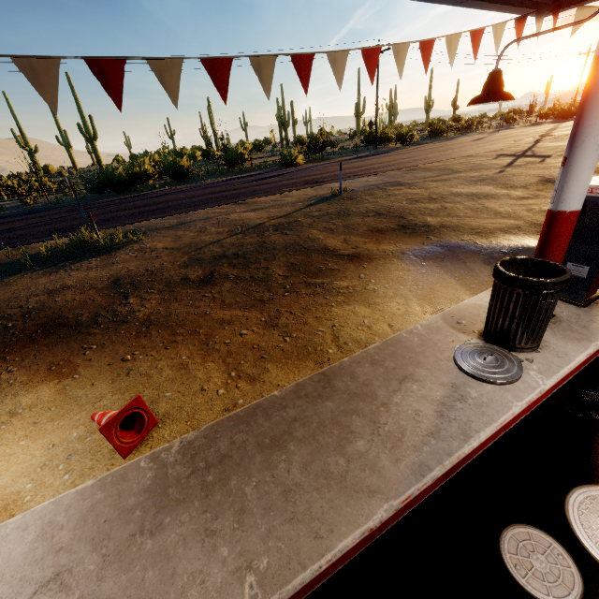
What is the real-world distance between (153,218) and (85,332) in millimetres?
7064

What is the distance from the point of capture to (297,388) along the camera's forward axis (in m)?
3.15

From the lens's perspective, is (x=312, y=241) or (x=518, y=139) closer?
(x=312, y=241)

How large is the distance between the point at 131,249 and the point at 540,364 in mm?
8677

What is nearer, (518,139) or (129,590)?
(129,590)

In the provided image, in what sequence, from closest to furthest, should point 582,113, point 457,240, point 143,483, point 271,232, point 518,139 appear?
point 143,483 < point 582,113 < point 457,240 < point 271,232 < point 518,139

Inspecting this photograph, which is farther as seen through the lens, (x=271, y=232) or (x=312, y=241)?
(x=271, y=232)

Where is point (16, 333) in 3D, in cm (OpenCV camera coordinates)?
(-458, 55, 484)

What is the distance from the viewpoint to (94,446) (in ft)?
9.67

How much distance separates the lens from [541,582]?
184 cm

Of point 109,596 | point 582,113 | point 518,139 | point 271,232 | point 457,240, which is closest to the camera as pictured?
point 109,596

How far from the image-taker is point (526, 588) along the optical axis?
71.7 inches

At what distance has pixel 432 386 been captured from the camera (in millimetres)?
3023

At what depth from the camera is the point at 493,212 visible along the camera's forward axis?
332 inches

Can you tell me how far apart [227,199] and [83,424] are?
35.4 feet

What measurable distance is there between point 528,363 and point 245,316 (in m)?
3.69

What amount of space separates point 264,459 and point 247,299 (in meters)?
3.19

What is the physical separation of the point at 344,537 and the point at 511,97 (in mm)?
4601

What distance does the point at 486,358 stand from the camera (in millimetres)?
3188

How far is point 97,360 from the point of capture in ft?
13.4

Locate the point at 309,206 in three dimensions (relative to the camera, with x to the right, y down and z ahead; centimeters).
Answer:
(34, -325, 1045)

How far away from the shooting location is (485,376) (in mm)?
3002

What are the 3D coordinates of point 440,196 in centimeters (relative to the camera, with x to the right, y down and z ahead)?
(470, -345, 998)
